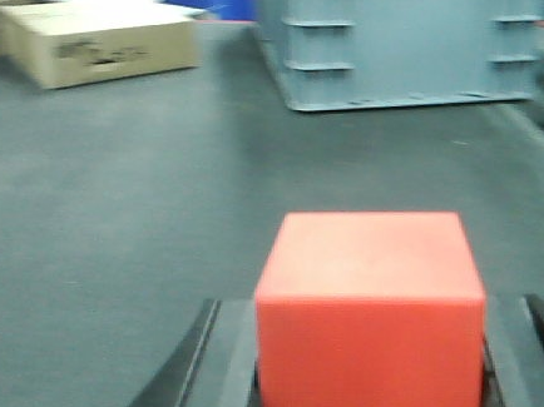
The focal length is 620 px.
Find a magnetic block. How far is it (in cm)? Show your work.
Position in the image: (370, 299)
Opposite edges: (258, 347), (481, 347)
Size in the image = 481 − 258 = 223 px
Actual size ≈ 3.2 cm
Depth = focal length × actual size ÷ size in the image = 620 × 3.2 ÷ 223 = 8.9 cm
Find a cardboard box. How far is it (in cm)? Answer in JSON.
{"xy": [64, 43], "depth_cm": 99.1}
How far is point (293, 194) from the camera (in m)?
0.726
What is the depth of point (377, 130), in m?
0.906
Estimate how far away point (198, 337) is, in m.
0.103
